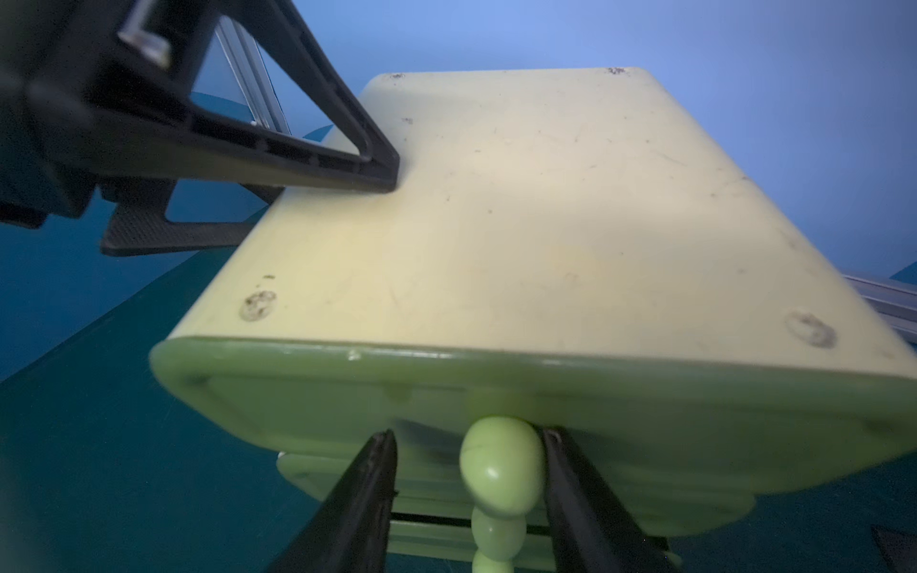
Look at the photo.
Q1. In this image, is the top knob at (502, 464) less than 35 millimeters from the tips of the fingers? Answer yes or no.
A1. Yes.

